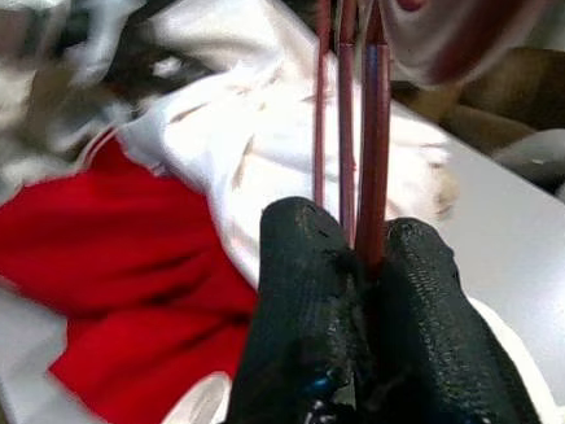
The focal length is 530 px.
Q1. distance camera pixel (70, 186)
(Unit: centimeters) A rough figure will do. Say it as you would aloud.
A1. thirty-three centimetres

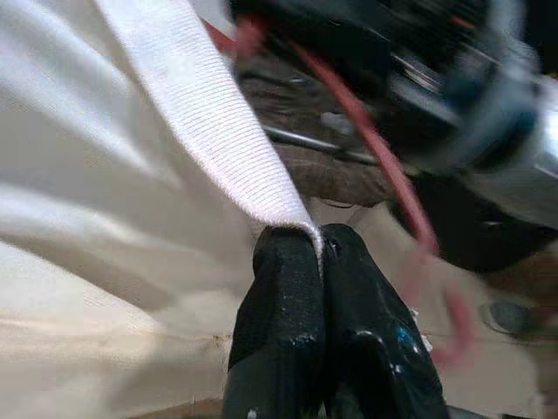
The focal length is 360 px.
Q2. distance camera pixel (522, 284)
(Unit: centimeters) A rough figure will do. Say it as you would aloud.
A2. ninety centimetres

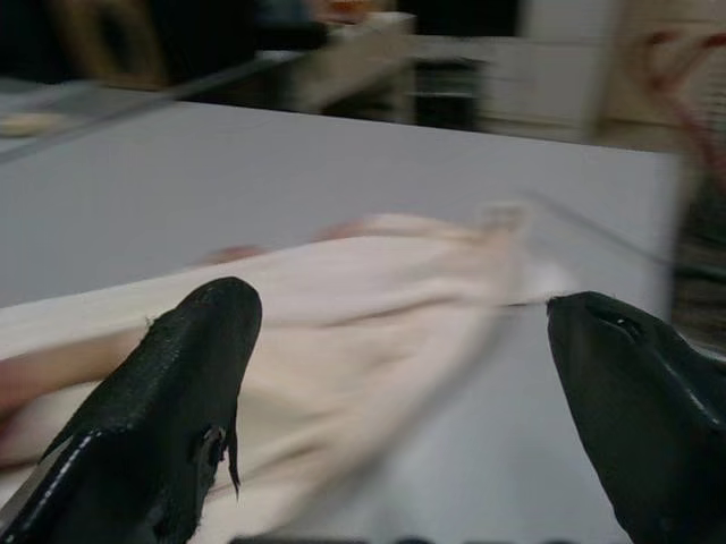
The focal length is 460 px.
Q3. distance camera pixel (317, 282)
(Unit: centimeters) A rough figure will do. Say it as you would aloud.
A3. twenty-seven centimetres

